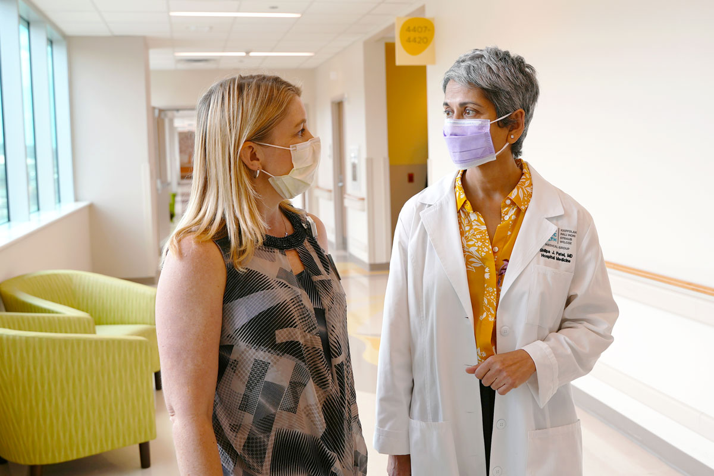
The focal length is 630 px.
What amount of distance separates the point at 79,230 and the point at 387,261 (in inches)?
162

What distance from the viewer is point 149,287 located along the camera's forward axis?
15.2 feet

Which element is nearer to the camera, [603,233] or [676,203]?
[676,203]

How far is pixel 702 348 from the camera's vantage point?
304 cm

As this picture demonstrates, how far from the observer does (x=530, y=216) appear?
1.65 metres

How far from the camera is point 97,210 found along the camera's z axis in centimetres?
841

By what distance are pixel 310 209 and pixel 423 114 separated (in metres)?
4.40

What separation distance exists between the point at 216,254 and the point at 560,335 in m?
0.88

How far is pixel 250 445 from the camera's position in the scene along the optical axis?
1.33 metres

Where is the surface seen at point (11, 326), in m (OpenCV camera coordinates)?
(-1.92, 0.49, 3.48)

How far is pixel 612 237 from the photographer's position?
3742mm

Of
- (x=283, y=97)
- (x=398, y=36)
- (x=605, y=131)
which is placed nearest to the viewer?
(x=283, y=97)

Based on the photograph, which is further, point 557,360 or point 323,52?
point 323,52

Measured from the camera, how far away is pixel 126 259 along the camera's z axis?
8508mm

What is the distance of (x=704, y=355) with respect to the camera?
302 cm

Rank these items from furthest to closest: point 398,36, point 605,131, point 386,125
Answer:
point 386,125 → point 398,36 → point 605,131

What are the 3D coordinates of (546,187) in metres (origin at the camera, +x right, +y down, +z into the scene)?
(0.52, -0.14, 1.73)

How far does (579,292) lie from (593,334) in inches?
4.4

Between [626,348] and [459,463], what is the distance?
7.91 ft

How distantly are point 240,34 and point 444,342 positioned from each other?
25.3ft

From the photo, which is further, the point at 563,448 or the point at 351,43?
the point at 351,43

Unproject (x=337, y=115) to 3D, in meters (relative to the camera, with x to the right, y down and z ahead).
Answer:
(-0.35, -2.17, 11.14)

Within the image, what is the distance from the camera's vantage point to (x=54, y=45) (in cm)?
807
